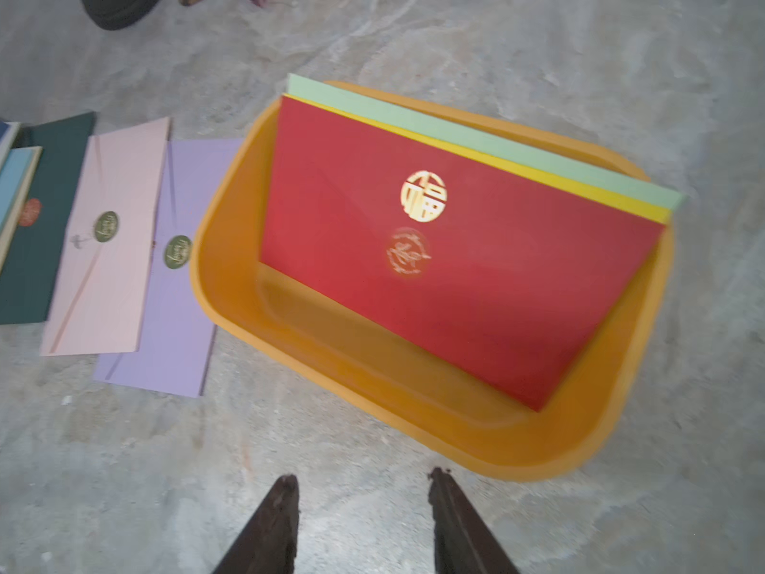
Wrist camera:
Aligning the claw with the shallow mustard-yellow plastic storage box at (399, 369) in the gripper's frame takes 0.024 m right and 0.051 m down.
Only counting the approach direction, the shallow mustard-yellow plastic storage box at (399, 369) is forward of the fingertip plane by 0.120 m.
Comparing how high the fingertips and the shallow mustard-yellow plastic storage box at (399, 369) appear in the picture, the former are lower.
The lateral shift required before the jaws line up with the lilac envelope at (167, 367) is 0.163 m left.
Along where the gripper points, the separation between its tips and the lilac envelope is 0.152 m.
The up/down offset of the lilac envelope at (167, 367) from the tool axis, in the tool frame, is 0.074 m down.
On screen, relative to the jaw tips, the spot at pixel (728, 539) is lower.
